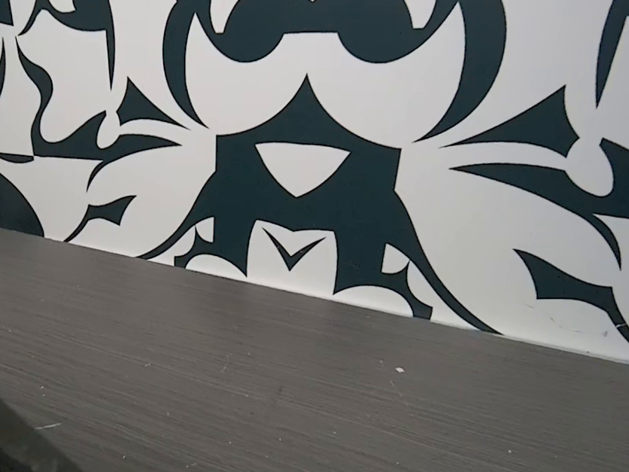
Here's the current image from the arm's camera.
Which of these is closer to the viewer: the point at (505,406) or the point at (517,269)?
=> point at (505,406)
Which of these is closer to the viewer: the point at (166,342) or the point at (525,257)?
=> point at (166,342)
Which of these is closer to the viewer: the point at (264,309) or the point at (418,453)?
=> point at (418,453)
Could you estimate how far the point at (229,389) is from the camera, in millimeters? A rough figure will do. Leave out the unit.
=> 489
